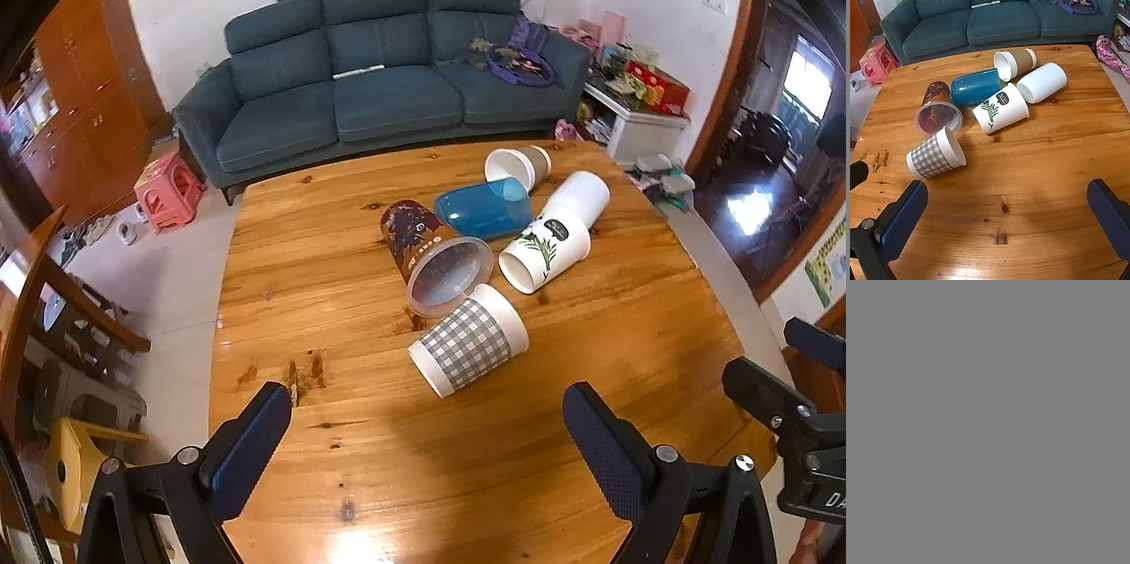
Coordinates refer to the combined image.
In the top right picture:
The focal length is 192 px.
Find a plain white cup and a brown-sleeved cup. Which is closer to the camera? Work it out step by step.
Plain white cup: pixel (1042, 82), depth ≈ 35.5 cm
Brown-sleeved cup: pixel (1015, 63), depth ≈ 39.3 cm
Depths: 35.5 < 39.3
Closer: plain white cup
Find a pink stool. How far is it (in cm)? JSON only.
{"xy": [877, 63], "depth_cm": 143.3}
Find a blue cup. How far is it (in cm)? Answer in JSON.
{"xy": [976, 90], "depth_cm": 36.2}
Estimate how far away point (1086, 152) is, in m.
0.311
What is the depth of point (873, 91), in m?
1.573
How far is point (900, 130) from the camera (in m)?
0.377
